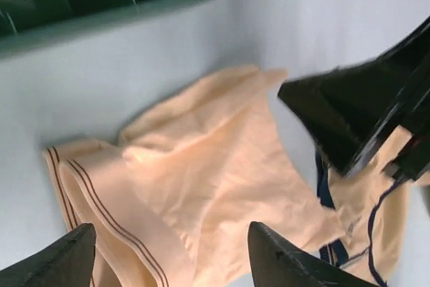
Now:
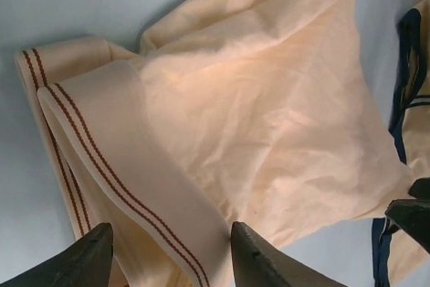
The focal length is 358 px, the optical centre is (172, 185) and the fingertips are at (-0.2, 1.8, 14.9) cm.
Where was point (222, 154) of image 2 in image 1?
[181, 204]
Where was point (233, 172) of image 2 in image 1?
[189, 216]
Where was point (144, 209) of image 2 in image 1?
[133, 238]
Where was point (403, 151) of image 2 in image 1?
[330, 200]
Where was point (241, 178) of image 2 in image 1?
[194, 219]
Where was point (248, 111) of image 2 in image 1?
[197, 176]
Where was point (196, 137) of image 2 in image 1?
[163, 194]
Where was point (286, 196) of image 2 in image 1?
[232, 236]
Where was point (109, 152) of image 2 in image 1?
[106, 201]
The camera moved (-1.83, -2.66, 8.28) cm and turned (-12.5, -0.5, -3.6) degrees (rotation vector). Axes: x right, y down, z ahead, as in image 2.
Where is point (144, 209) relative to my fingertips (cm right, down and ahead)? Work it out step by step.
In image 1: (133, 238)
Lens distortion: small
With the camera's turn undone = (133, 238) rotated by (12.5, 0.5, 3.6) degrees = (136, 157)
Shift in y = 157 - 209 = -52 px
Pixels from centre = 157 - 185 = -28 px
Depth = (focal length * move down - pixels from centre * move ahead) / shift = (358 * (-2.66) - (-28) * 8.28) / (-52) = (-952.28 - (-231.84)) / (-52) = -720.44 / (-52) = 13.9 cm
Right of the camera = (x - centre x) * depth / focal length = (144 - 172) * 13.9 / 358 = -1.1 cm
Down from the camera = (y - centre y) * depth / focal length = (209 - 185) * 13.9 / 358 = 0.9 cm
From the fingertips = (right, down, depth) - fingertips = (-1.1, 0.9, 13.9) - (-0.2, 1.8, 14.9) = (-0.9, -0.9, -1.0) cm
Between the fingers? maybe
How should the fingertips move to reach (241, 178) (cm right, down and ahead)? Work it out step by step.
In image 1: (194, 219)
Lens distortion: small
With the camera's turn undone = (194, 219) rotated by (12.5, 0.5, 3.6) degrees = (197, 142)
Shift in x = 197 - 241 = -44 px
Pixels from centre = 197 - 172 = 25 px
Depth = (focal length * move right - pixels from centre * move ahead) / shift = (358 * (-1.83) - 25 * 8.28) / (-44) = (-655.14 - 207) / (-44) = -862.14 / (-44) = 19.6 cm
Right of the camera = (x - centre x) * depth / focal length = (241 - 172) * 19.6 / 358 = 3.8 cm
Down from the camera = (y - centre y) * depth / focal length = (178 - 185) * 19.6 / 358 = -0.4 cm
From the fingertips = (right, down, depth) - fingertips = (3.8, -0.4, 19.6) - (-0.2, 1.8, 14.9) = (4.0, -2.2, 4.7) cm
Between the fingers? no
